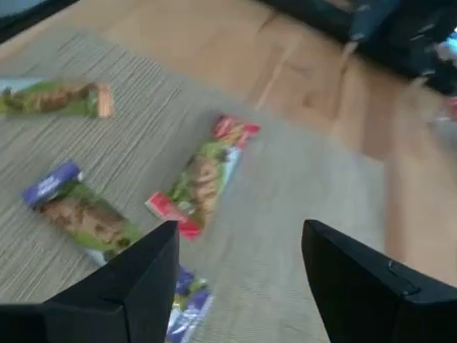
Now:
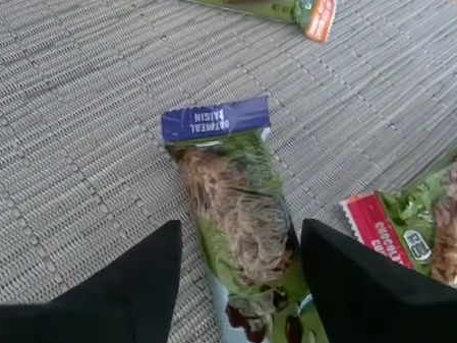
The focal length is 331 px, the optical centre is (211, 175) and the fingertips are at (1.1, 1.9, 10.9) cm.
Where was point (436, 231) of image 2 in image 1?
[191, 198]
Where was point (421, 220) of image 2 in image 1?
[184, 195]
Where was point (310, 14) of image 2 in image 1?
[97, 104]
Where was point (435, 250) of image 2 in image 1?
[195, 207]
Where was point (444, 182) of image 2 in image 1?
[188, 173]
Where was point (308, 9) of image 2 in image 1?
[95, 102]
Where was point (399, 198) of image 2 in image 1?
[171, 189]
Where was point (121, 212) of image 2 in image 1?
[26, 255]
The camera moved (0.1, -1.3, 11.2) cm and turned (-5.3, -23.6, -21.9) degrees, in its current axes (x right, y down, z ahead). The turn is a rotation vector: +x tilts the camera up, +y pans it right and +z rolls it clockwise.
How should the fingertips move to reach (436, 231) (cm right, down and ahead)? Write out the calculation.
In image 1: (191, 198)
Lens distortion: small
Corrected for the turn = (191, 198) rotated by (5.3, 23.6, 21.9) degrees = (327, 186)
Parallax in x = 327 - 436 = -109 px
Pixels from centre = 327 - 211 = 116 px
Depth = (focal length × move right - pixels from centre × move ahead) / parallax = (331 × 0.1 - 116 × 11.2) / (-109) = (33.1 - 1299.2) / (-109) = -1266.1 / (-109) = 11.6 cm
Right of the camera = (x - centre x) × depth / focal length = (436 - 211) × 11.6 / 331 = 7.9 cm
Down from the camera = (y - centre y) × depth / focal length = (231 - 175) × 11.6 / 331 = 2.0 cm
Offset = (right, down, depth) - fingertips = (7.9, 2.0, 11.6) - (1.1, 1.9, 10.9) = (6.8, 0.1, 0.7) cm
Between the fingers? no
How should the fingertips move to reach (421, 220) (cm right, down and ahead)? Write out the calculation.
In image 1: (184, 195)
Lens distortion: small
Corrected for the turn = (184, 195) rotated by (5.3, 23.6, 21.9) degrees = (321, 180)
Parallax in x = 321 - 421 = -100 px
Pixels from centre = 321 - 211 = 110 px
Depth = (focal length × move right - pixels from centre × move ahead) / parallax = (331 × 0.1 - 110 × 11.2) / (-100) = (33.1 - 1232) / (-100) = -1198.9 / (-100) = 12.0 cm
Right of the camera = (x - centre x) × depth / focal length = (421 - 211) × 12.0 / 331 = 7.6 cm
Down from the camera = (y - centre y) × depth / focal length = (220 - 175) × 12.0 / 331 = 1.6 cm
Offset = (right, down, depth) - fingertips = (7.6, 1.6, 12.0) - (1.1, 1.9, 10.9) = (6.5, -0.3, 1.1) cm
Between the fingers? no
